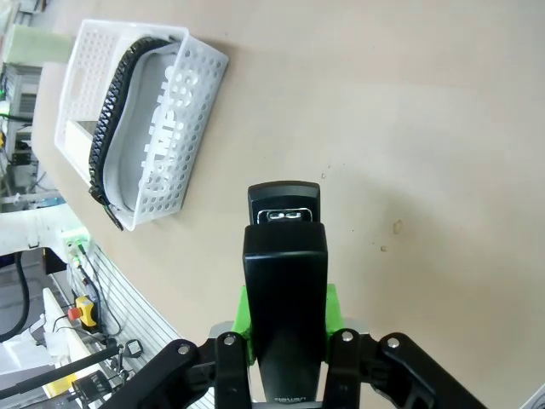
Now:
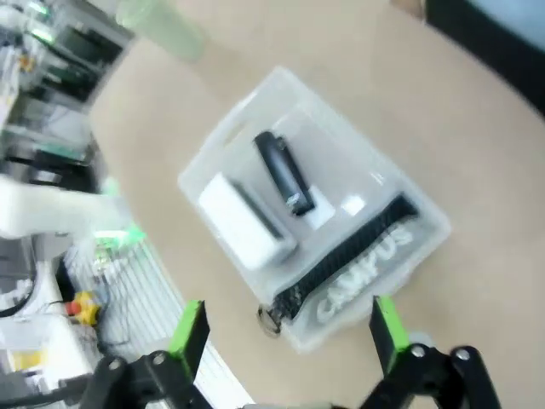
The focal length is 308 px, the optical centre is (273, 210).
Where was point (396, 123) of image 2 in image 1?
out of view
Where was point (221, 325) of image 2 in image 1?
[128, 255]
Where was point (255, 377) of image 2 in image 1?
[163, 297]
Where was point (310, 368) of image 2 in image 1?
[192, 264]
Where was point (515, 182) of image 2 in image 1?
out of view
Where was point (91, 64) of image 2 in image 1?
hidden
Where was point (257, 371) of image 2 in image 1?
[161, 289]
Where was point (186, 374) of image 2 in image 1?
on the gripper
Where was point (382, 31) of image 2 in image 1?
out of view
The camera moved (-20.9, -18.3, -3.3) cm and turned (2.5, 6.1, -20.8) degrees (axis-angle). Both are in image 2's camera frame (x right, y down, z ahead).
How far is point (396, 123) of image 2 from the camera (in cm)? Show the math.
Same point in image 1: out of view, so can't triangulate
Depth ≈ 37.7 cm
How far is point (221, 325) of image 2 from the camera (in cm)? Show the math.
Same point in image 1: (128, 255)
Lens distortion: too large to triangulate
Depth ≈ 45.5 cm
